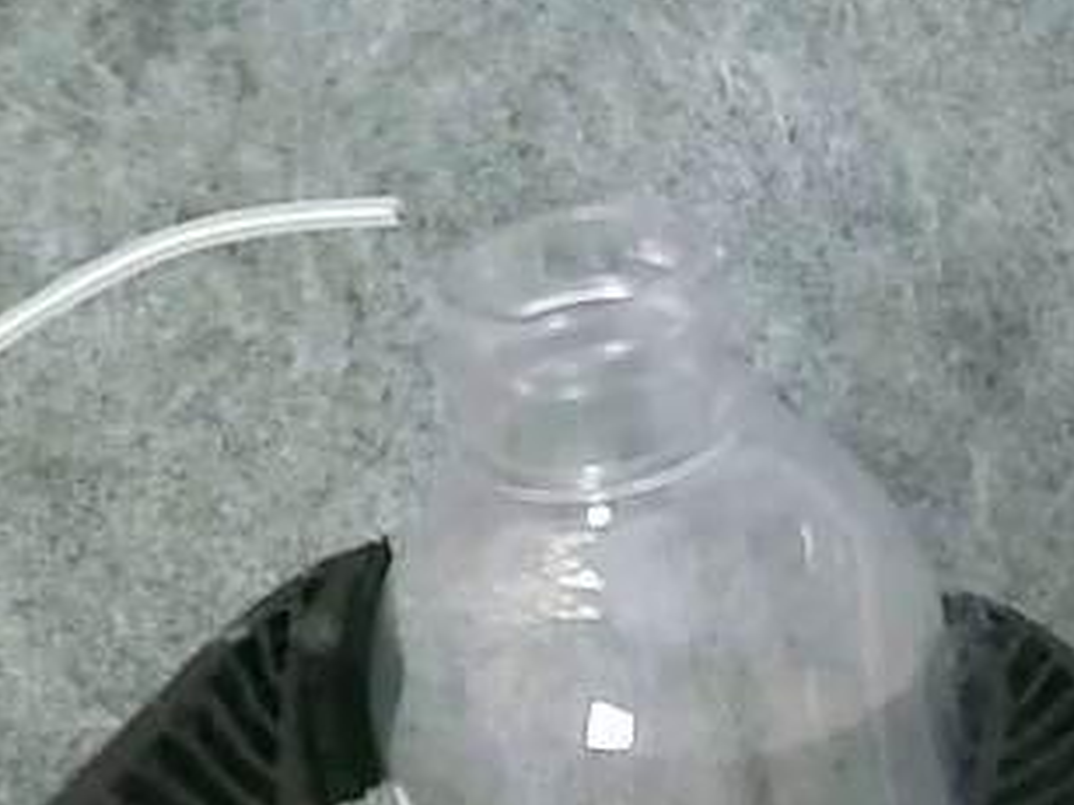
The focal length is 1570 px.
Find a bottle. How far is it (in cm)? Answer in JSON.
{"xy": [669, 715], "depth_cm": 12.5}
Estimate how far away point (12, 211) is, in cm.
20.1
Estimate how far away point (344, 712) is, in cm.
12.1
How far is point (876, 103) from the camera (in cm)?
22.8
